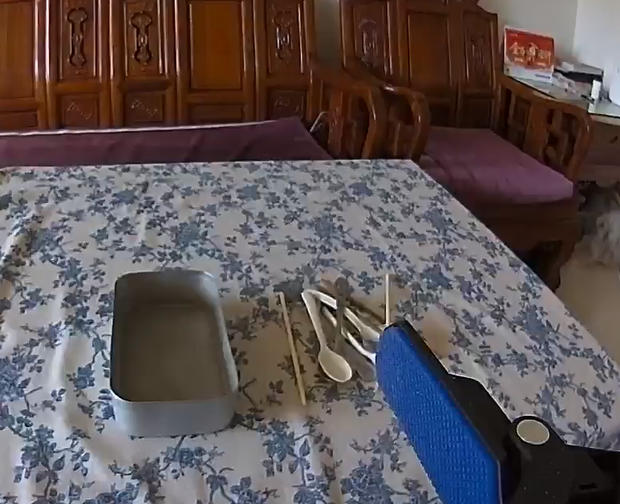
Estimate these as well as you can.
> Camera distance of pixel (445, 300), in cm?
approximately 70.4 cm
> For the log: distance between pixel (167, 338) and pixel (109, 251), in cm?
approximately 21.5 cm
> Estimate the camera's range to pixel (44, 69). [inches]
approximately 54.4 in
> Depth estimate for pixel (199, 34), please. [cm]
approximately 150.2 cm
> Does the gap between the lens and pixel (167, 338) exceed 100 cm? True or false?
false
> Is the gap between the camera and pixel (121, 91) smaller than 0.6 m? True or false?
false
